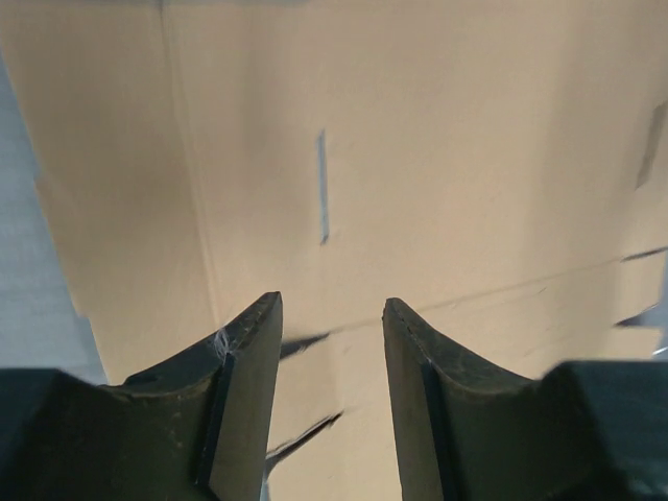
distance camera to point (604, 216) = 11.9 in.
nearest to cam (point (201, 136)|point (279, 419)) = Point (201, 136).
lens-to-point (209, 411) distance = 2.6 in.
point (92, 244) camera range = 7.4 in.
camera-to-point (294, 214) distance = 8.5 in.
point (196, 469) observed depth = 2.6 in.
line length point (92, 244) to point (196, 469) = 6.1 in.
